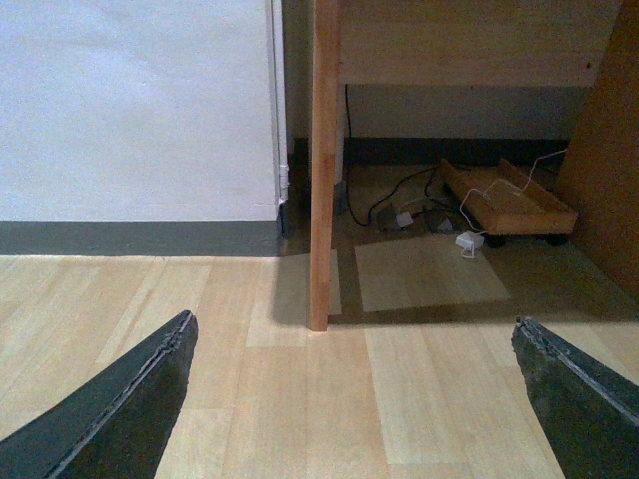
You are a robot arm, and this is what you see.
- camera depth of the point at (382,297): 93cm
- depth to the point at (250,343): 81cm
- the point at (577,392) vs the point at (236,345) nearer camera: the point at (577,392)
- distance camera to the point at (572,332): 84cm
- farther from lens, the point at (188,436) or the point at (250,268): the point at (250,268)
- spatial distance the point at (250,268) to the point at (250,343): 26cm
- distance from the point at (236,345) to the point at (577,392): 78cm
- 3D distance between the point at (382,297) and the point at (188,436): 50cm
